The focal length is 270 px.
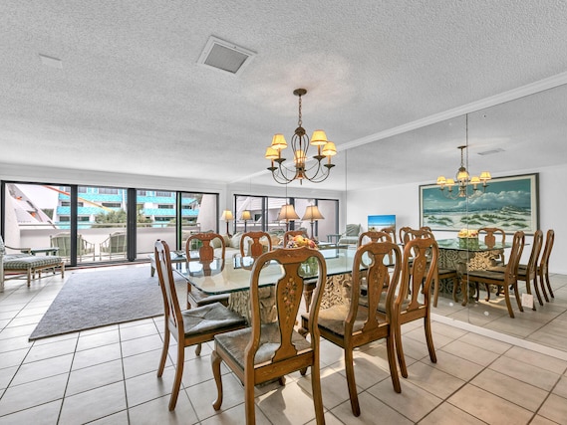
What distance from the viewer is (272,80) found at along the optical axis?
7.48 feet

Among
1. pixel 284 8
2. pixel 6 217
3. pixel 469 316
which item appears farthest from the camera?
pixel 6 217

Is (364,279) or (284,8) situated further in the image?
(364,279)

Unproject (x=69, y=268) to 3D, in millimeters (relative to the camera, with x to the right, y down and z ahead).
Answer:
(-4902, 1273, 5942)

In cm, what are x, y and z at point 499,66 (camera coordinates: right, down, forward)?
(164, -112, 216)

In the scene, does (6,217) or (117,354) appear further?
(6,217)

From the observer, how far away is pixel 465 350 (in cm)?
244

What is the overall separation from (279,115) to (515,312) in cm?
322

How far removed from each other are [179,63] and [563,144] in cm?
389

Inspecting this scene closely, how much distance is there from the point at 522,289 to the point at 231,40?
11.8 ft

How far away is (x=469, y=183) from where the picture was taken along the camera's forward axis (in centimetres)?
321

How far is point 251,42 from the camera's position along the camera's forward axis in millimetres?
1777

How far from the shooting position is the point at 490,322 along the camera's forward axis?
112 inches

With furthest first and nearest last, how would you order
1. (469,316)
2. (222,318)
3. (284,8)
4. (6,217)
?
1. (6,217)
2. (469,316)
3. (222,318)
4. (284,8)

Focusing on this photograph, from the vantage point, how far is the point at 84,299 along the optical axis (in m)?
3.71

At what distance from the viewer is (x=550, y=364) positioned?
88.2 inches

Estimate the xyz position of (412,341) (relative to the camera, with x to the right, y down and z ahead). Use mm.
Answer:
(1172, 1192, 2566)

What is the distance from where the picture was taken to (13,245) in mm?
5838

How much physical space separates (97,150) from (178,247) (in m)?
3.72

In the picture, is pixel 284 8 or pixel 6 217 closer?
pixel 284 8

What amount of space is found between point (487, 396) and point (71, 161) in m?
6.85

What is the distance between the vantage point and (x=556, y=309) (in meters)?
2.80

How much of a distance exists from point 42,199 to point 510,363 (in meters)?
8.57
